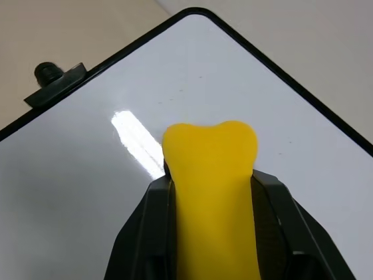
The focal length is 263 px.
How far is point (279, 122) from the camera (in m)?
0.117
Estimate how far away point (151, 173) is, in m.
0.112
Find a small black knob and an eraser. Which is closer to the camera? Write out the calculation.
Small black knob: at (49, 73), depth ≈ 12.2 cm
Eraser: at (214, 219), depth ≈ 8.7 cm
Depths: 8.7 < 12.2
Closer: eraser
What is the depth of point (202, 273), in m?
0.082
